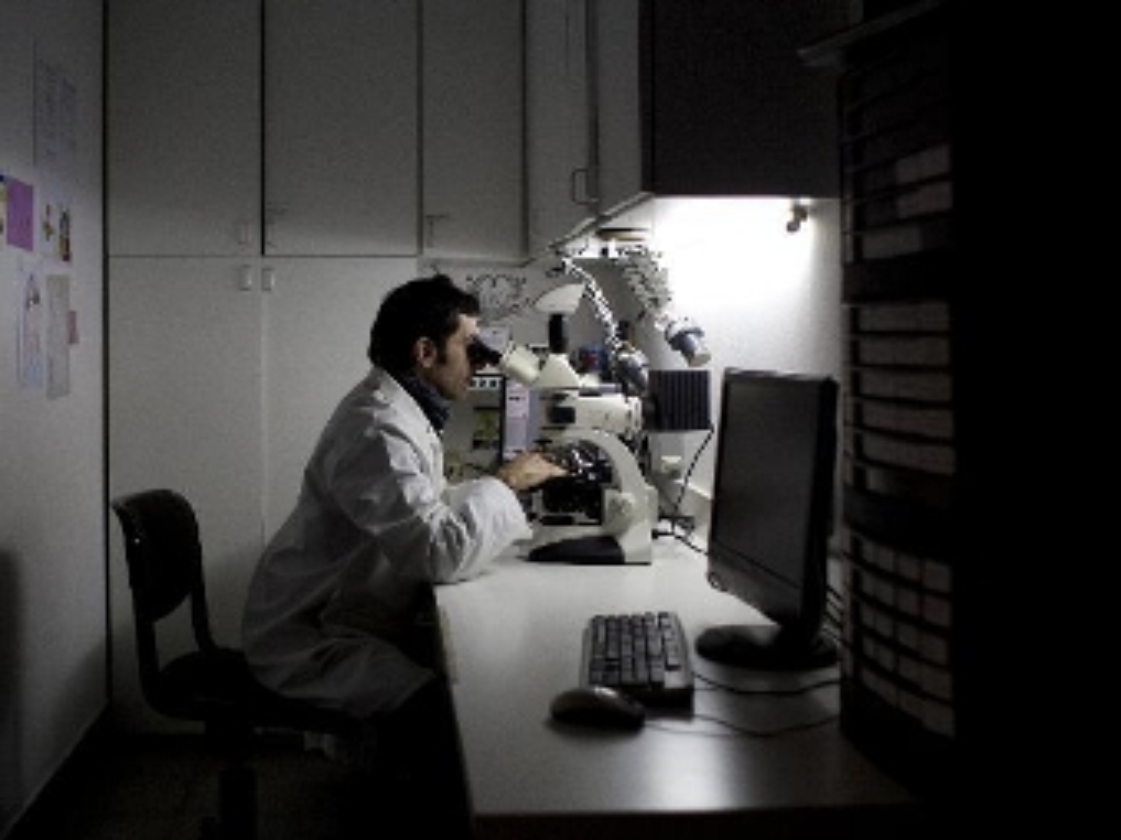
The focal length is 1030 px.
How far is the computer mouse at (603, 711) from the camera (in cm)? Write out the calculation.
Endpoints: (548, 706), (646, 713)
True size ≈ 11.5 cm
Size in pixels = √((646 − 548)² + (713 − 706)²) = 98 px
Distance from the camera = focal length × true size / size in pixels = 1030 × 11.5 / 98 = 120.9 cm
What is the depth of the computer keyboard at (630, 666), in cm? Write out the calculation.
Endpoints: (581, 663), (692, 663)
True size ≈ 14.8 cm
Size in pixels = 692 − 581 = 111 px
Distance from the camera = focal length × true size / size in pixels = 1030 × 14.8 / 111 = 137.3 cm
